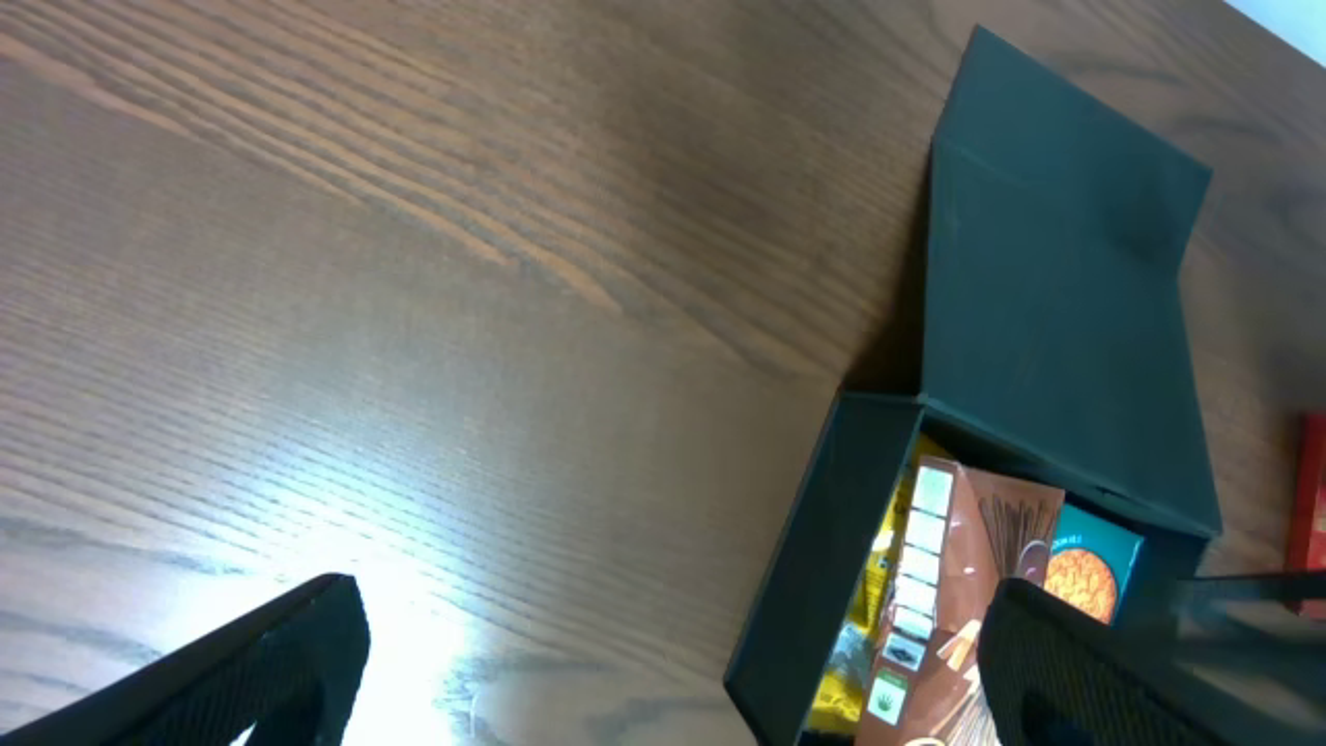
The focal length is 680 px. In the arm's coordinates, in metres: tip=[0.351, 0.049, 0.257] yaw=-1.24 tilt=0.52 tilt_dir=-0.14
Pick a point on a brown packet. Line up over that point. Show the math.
Brown packet: at (997, 510)
Going straight down, the gripper lands at: (539, 437)
Offset right in the image ≈ 0.209 m
Offset up in the image ≈ -0.031 m
Image right, in the arm's axes = (cos(yaw), sin(yaw)) = (cos(-1.24), sin(-1.24)) = (0.325, -0.946)
Image up, in the arm's axes = (-sin(yaw), cos(yaw)) = (0.946, 0.325)
Move = offset right × image right + offset up × image up = 0.209 × (0.325, -0.946) + (-0.031) × (0.946, 0.325) = (0.039, -0.208) m
Target = tip + move = (0.351, 0.049) + (0.039, -0.208) = (0.390, -0.159) m
Length of the move = √(0.039² + (-0.208)²) = 0.212 m
Lined up already (within 0.02 m)? 0.212 ≥ 0.02, so no
